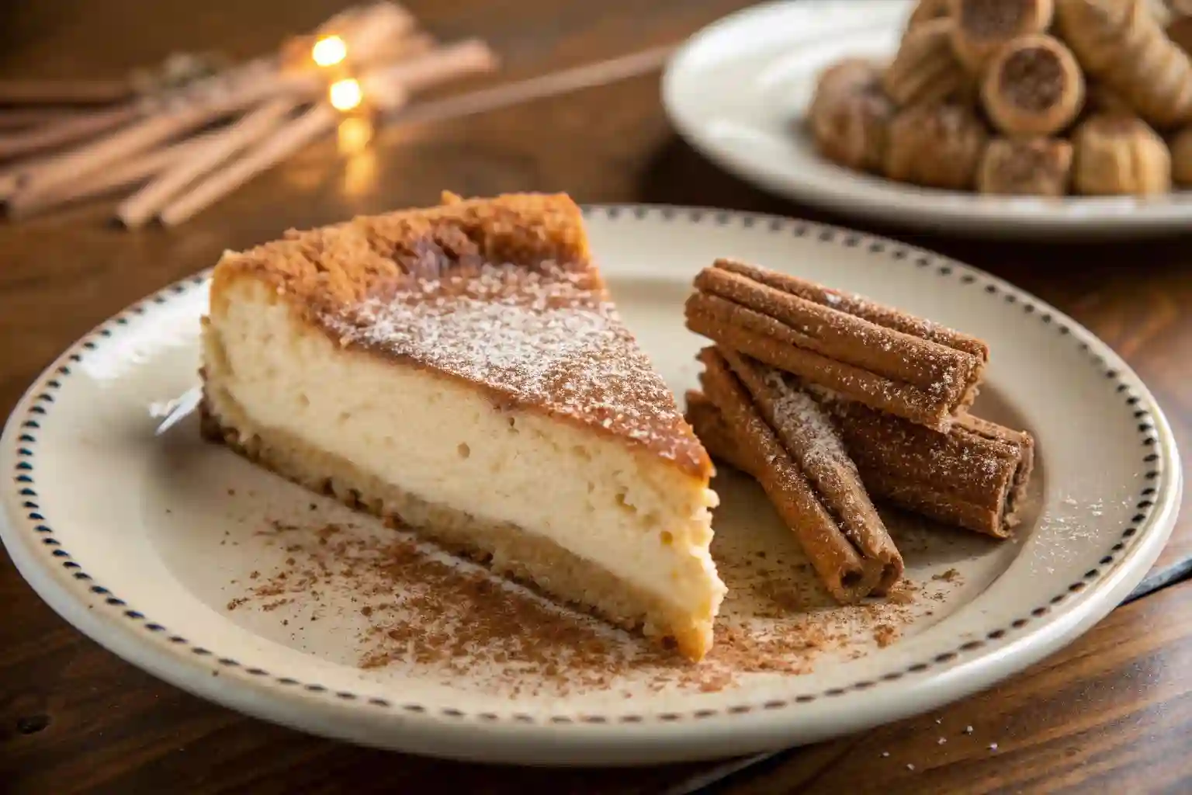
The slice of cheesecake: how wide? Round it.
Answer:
7 cm
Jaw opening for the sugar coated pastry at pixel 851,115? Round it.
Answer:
3 cm
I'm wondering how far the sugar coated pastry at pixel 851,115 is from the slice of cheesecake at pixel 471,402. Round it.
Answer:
16 cm
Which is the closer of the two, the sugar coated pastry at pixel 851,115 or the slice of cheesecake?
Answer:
the slice of cheesecake
